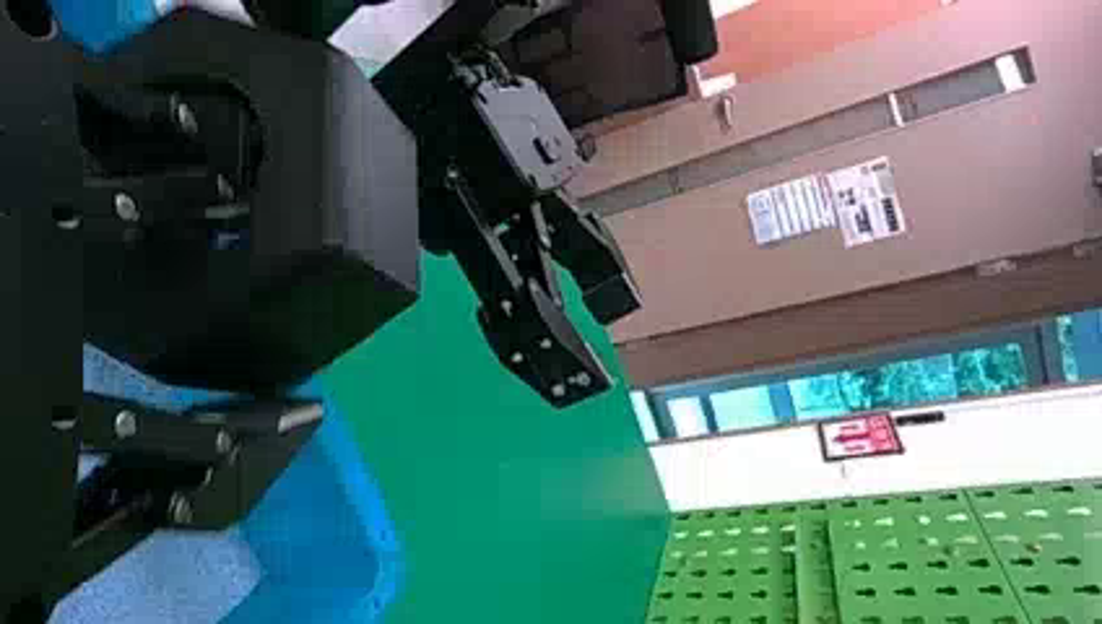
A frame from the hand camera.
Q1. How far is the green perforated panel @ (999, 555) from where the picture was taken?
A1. Approx. 79.4 cm

